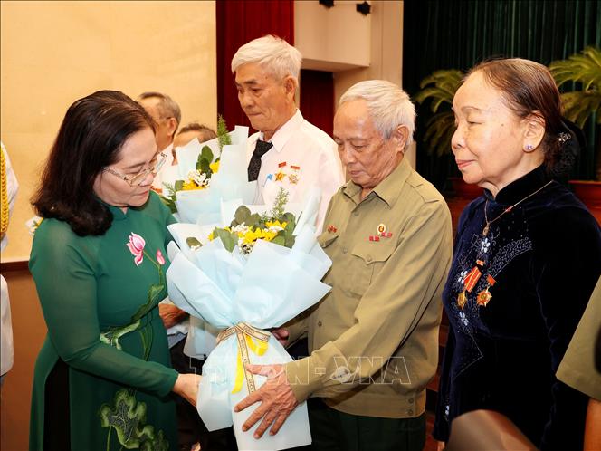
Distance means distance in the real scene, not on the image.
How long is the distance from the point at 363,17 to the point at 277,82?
6.54m

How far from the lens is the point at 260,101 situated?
2.71 metres

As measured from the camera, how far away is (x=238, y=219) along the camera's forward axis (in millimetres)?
1536

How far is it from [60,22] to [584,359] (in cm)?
494

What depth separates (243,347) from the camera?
1469 millimetres

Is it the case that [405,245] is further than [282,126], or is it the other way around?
[282,126]

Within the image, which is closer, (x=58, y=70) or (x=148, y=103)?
(x=148, y=103)

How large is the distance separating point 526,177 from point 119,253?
1119 mm

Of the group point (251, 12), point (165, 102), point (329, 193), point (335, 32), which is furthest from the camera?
point (335, 32)

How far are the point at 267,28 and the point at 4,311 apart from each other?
539 centimetres

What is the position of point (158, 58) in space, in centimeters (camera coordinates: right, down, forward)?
(-134, -158, 528)

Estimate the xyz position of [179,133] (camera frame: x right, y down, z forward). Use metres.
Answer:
(-0.76, -0.58, 3.53)

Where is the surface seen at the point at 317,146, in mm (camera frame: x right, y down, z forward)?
(80, -379, 2670)

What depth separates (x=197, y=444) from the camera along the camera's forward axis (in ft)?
9.88

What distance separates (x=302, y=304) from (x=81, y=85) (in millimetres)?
4262

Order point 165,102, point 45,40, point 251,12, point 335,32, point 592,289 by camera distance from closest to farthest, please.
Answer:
point 592,289 < point 165,102 < point 45,40 < point 251,12 < point 335,32

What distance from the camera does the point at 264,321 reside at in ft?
4.80

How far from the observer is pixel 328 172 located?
2629 millimetres

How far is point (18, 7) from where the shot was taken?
15.1 ft

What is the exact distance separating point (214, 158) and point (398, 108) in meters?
0.67

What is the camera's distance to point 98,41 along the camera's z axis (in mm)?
4986

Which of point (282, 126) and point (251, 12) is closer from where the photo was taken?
point (282, 126)

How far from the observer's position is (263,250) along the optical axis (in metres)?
1.38
